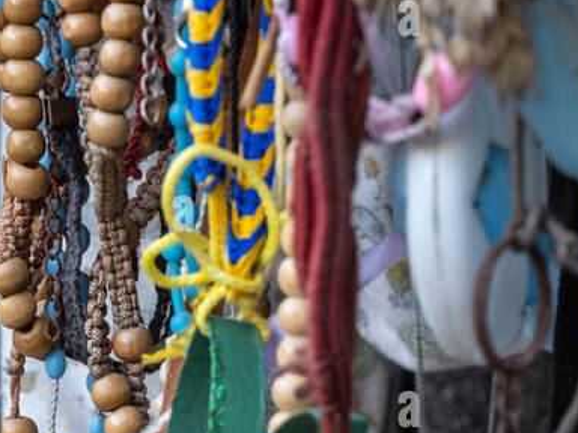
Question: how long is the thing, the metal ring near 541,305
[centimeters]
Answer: 2.5

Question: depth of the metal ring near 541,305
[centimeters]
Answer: 58.5

